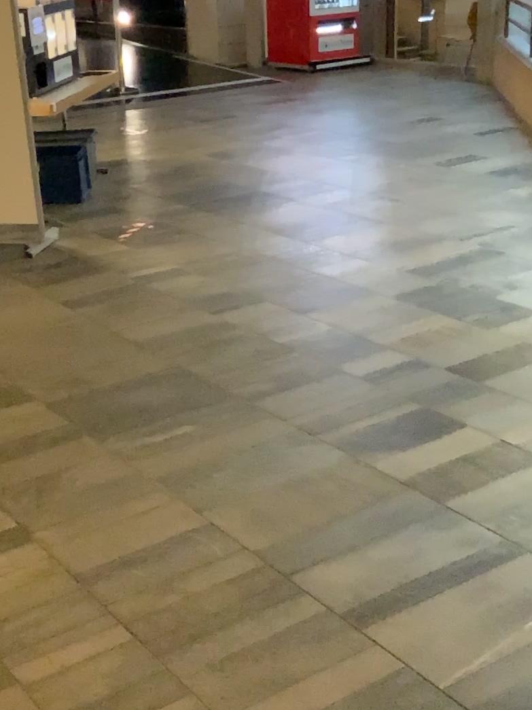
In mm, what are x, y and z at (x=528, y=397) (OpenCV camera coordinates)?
(945, 152, 3924)

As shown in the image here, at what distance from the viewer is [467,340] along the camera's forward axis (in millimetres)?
4485

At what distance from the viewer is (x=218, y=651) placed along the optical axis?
8.52 ft

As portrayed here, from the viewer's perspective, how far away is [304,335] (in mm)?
4637

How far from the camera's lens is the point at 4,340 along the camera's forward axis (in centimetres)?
472

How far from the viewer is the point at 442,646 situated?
2.59m

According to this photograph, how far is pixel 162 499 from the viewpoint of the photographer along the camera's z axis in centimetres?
331

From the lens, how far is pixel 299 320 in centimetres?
482

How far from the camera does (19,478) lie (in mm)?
3469

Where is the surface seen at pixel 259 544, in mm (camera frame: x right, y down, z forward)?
(-20, 536, 3048)

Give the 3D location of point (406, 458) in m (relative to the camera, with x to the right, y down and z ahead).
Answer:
(0.45, 0.33, 3.51)

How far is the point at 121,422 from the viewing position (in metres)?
3.86
